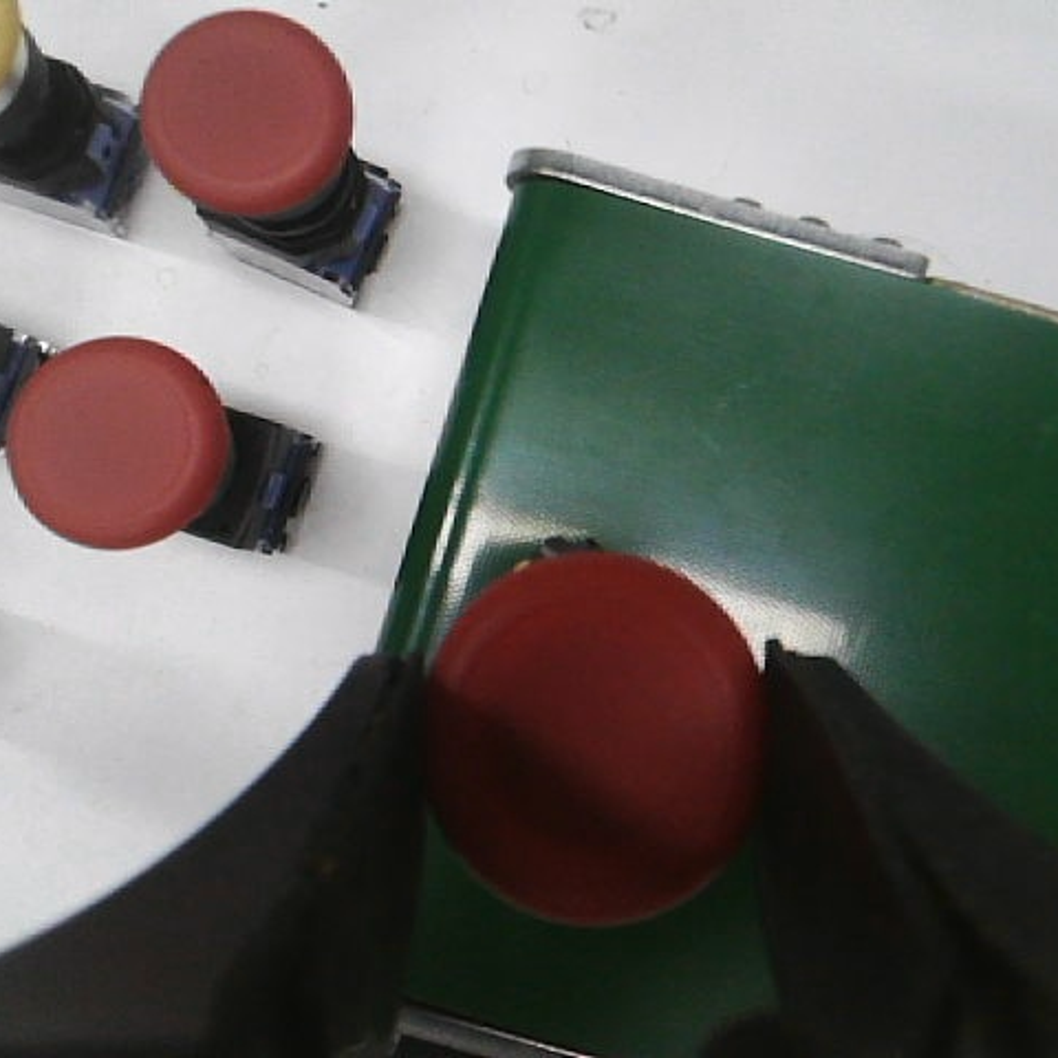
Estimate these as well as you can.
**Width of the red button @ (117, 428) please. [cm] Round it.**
About 4cm across.

